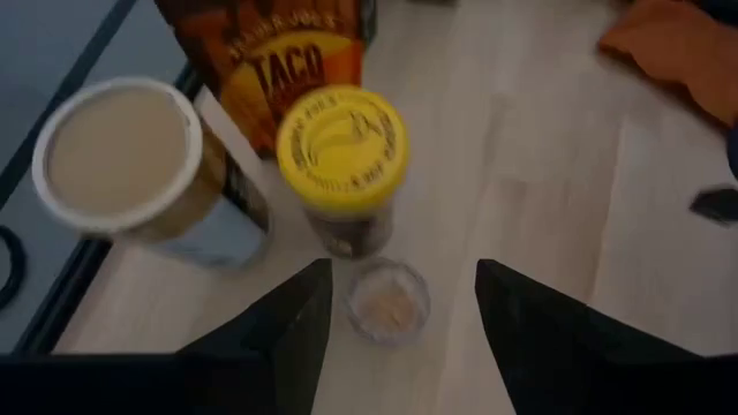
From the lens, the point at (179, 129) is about 5.2 inches away.
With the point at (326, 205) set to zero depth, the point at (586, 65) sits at 12.3 inches.
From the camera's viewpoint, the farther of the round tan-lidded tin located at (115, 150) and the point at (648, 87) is the point at (648, 87).
